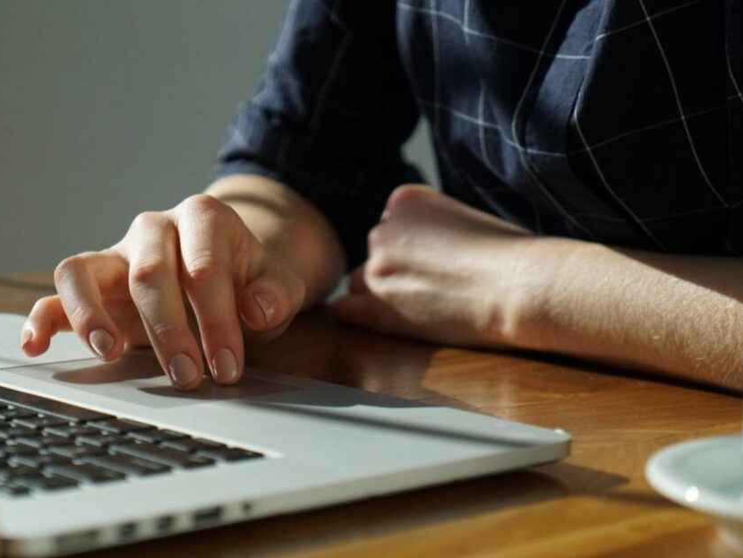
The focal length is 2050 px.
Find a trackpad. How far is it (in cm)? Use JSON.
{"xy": [143, 381], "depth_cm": 76.8}
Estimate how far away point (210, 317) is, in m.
0.80
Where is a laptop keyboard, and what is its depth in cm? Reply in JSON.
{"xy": [73, 442], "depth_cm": 64.5}
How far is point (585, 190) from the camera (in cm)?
93.0
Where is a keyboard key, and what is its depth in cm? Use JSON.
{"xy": [29, 401], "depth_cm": 71.4}
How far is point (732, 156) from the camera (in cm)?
88.6
